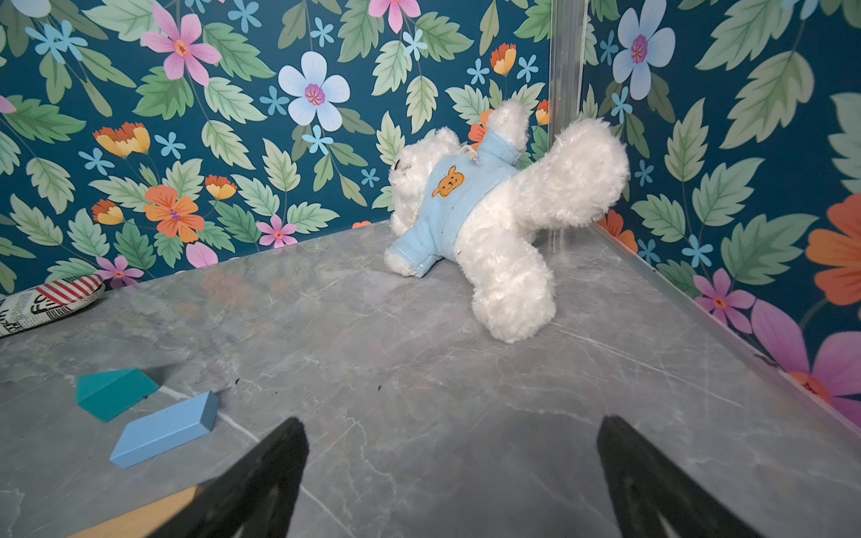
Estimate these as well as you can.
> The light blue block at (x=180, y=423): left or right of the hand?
left
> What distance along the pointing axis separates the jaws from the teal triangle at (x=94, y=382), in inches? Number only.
5.1
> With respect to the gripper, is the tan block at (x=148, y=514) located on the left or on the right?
left
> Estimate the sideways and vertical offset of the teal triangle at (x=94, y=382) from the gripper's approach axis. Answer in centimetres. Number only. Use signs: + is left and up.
+30.6, -11.6
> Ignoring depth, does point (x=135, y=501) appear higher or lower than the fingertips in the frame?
lower
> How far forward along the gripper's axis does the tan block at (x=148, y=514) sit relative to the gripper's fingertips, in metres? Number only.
0.038
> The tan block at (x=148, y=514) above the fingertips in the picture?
no
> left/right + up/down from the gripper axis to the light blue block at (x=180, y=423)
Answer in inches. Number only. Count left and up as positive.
+8.0, -4.7
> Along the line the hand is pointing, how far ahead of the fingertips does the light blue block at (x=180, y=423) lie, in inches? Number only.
3.7
